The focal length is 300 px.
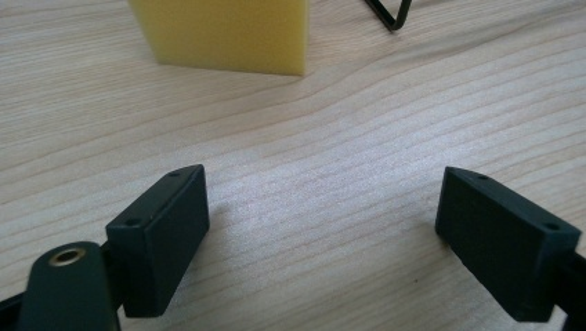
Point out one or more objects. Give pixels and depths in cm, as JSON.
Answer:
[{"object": "sponge", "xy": [225, 35], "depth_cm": 11.9}]

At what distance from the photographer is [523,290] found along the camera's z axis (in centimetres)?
6.4

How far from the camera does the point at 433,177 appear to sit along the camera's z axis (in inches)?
4.40

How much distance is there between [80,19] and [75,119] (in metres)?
0.067

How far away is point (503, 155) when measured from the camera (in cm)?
11.6

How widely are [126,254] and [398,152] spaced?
0.316 ft

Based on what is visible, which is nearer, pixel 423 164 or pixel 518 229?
pixel 518 229

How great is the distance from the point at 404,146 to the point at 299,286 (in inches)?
2.61

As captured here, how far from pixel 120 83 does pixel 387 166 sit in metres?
0.120

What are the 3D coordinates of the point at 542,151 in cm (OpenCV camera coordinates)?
(9.8, -0.6, 11.8)

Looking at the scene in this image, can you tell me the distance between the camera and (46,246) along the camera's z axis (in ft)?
0.323

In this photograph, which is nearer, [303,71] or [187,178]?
[187,178]

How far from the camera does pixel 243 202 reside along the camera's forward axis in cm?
10.6

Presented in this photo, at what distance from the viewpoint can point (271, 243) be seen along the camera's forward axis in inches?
3.92

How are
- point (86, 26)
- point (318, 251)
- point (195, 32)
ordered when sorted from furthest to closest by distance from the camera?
1. point (86, 26)
2. point (195, 32)
3. point (318, 251)

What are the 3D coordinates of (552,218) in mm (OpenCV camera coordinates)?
(55, 11, 63)

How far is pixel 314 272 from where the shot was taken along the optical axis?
95 mm

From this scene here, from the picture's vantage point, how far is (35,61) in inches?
5.48
